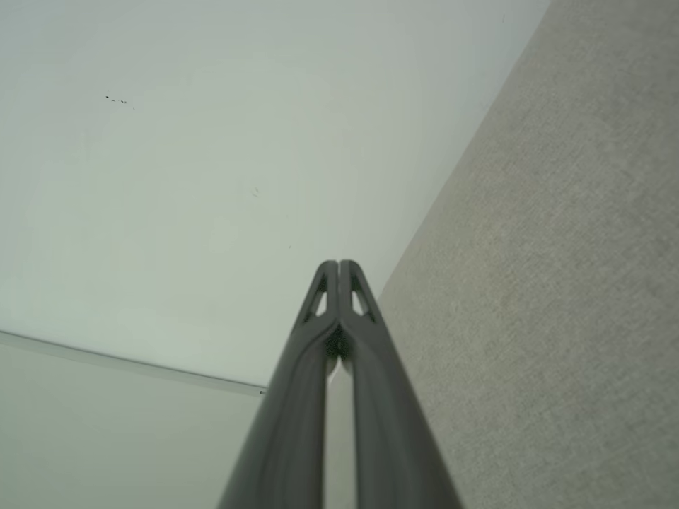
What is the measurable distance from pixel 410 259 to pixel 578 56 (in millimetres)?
266

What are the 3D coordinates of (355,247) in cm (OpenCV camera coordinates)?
(3.3, -1.6, 71.1)

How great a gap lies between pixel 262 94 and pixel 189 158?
7.21 inches

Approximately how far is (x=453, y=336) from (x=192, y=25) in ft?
1.808

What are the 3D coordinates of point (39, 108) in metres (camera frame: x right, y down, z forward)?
(-0.519, -0.253, 0.572)

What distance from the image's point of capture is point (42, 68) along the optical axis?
53.6 centimetres

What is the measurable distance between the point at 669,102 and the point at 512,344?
15.6 cm

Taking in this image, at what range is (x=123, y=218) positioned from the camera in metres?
0.697

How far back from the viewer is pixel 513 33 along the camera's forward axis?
0.480 m

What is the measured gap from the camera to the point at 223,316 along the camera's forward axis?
85.0 cm

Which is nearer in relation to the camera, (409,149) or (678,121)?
(678,121)

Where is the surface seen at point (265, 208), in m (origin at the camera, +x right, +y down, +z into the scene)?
(-0.142, -0.089, 0.669)

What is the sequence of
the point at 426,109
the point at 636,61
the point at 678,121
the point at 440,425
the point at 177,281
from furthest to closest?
1. the point at 177,281
2. the point at 426,109
3. the point at 440,425
4. the point at 636,61
5. the point at 678,121

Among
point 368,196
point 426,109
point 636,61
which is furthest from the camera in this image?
point 368,196

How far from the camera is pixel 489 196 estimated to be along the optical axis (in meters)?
0.306

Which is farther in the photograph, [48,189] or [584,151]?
[48,189]

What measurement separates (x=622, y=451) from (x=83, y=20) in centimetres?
75.8

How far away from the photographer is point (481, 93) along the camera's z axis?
52.9 centimetres

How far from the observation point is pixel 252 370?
975 mm

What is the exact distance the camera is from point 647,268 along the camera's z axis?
6.21 inches

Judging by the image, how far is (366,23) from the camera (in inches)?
19.03

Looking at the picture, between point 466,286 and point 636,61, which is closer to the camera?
point 636,61

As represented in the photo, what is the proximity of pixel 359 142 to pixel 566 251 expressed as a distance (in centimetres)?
43.5
